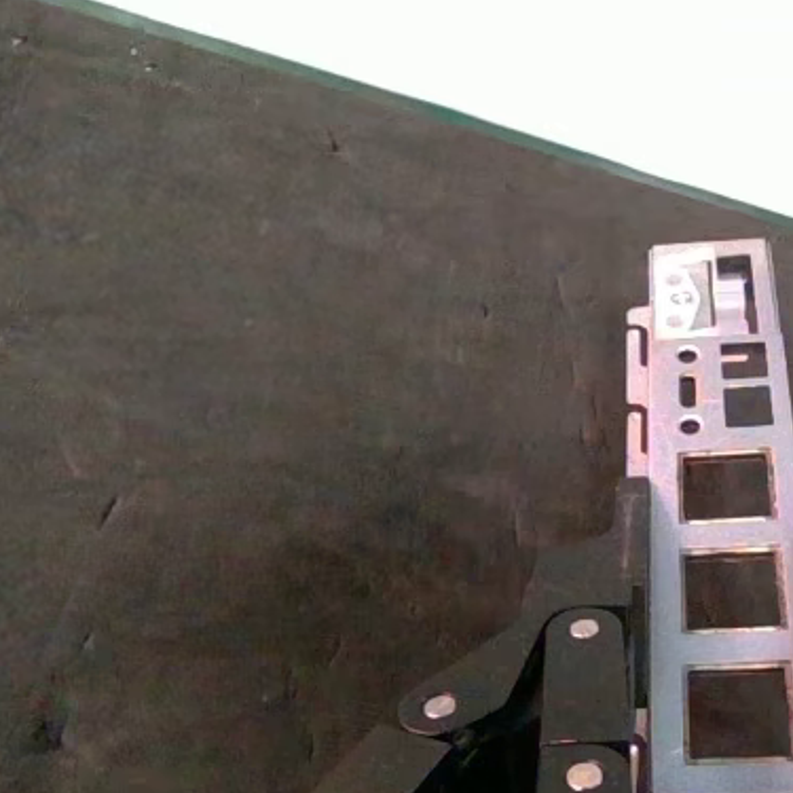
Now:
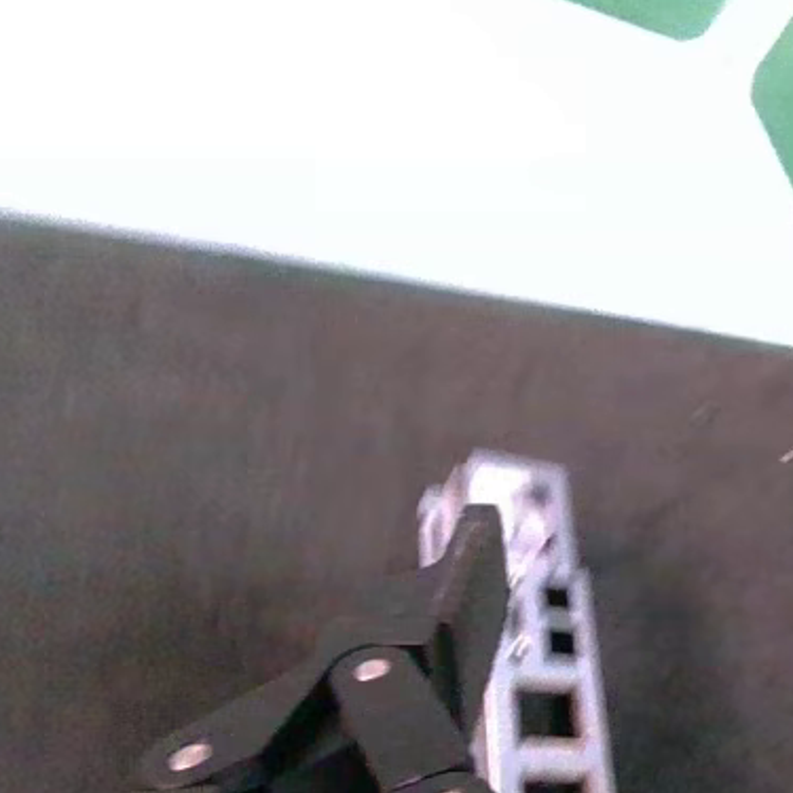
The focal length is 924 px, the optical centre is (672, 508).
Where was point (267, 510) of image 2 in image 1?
[454, 364]
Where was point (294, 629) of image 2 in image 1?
[476, 489]
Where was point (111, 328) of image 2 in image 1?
[311, 160]
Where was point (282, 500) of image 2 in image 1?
[470, 356]
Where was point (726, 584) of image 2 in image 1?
out of view
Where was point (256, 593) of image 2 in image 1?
[439, 446]
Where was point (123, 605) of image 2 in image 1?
[306, 438]
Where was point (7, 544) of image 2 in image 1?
[196, 358]
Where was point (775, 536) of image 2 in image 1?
out of view
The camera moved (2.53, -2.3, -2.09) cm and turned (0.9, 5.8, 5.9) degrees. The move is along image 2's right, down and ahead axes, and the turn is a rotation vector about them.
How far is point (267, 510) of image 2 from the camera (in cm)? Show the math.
In image 1: (454, 364)
Lens distortion: small
With the camera's turn undone = (454, 364) rotated by (-0.9, -5.8, -5.9) degrees = (340, 403)
Disparity in y = 403 − 510 = -107 px
Pixels from centre = 403 − 508 = -105 px
Depth = (focal length × move down − pixels from centre × move ahead) / disparity = (924 × (-2.3) − (-105) × (-2.09)) / (-107) = (-2125.2 − 219.45) / (-107) = -2344.65 / (-107) = 21.9 cm
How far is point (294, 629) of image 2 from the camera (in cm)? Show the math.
In image 1: (476, 489)
Lens distortion: small
With the camera's turn undone = (476, 489) rotated by (-0.9, -5.8, -5.9) degrees = (376, 529)
Disparity in y = 529 − 629 = -100 px
Pixels from centre = 529 − 508 = 21 px
Depth = (focal length × move down − pixels from centre × move ahead) / disparity = (924 × (-2.3) − 21 × (-2.09)) / (-100) = (-2125.2 − (-43.89)) / (-100) = -2081.31 / (-100) = 20.8 cm
